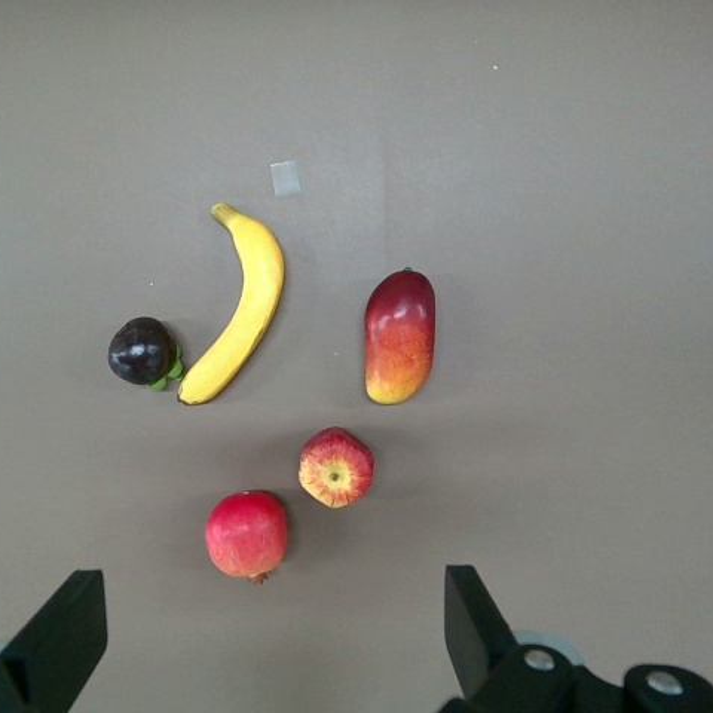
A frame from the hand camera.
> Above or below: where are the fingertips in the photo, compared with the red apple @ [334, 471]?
Below.
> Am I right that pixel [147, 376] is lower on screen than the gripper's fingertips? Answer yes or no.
No.
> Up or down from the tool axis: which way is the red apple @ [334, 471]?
Down.
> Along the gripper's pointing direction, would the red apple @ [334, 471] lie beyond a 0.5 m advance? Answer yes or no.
No.
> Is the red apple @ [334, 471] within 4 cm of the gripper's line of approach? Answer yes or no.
No.
